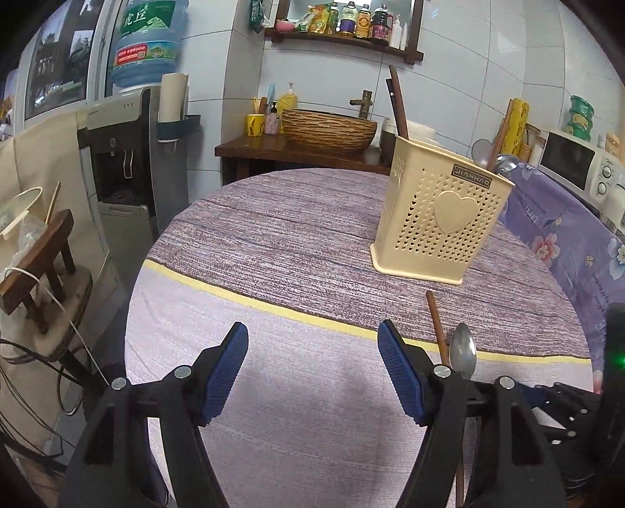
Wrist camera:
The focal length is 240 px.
[request] I'm wondering how far point (379, 293) is from point (374, 264). [inches] Leave out the unit.
[reply] 1.9
[request] Depth-wise, point (153, 190) or point (253, 336): which comes first?
[reply] point (253, 336)
[request] Point (374, 264) — depth, in inches? Leave out the unit.
[reply] 11.3
[request] What's the distance to point (379, 293) from the camera position, in inches? Leave out the unit.
[reply] 9.9
[request] Point (195, 217) — depth, in inches? Leave out the unit.
[reply] 12.9
[request] depth from camera for point (196, 323)
[inches] Leave out the unit.
[reply] 7.4
[request] I need the actual distance from point (275, 346) to point (196, 323), not the on-screen one. [inches] Leave out the unit.
[reply] 2.9
[request] distance from camera to point (275, 346), in inches? Leave out the unit.
[reply] 7.3
